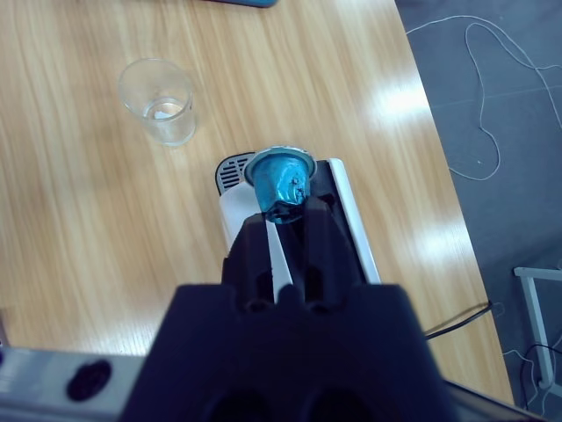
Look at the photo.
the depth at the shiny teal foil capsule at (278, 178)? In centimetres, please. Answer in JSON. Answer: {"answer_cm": 11.9}
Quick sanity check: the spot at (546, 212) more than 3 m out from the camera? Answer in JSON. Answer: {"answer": false}
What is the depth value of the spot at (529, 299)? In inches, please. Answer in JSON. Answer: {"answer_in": 58.1}
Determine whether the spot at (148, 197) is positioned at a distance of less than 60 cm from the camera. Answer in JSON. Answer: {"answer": true}
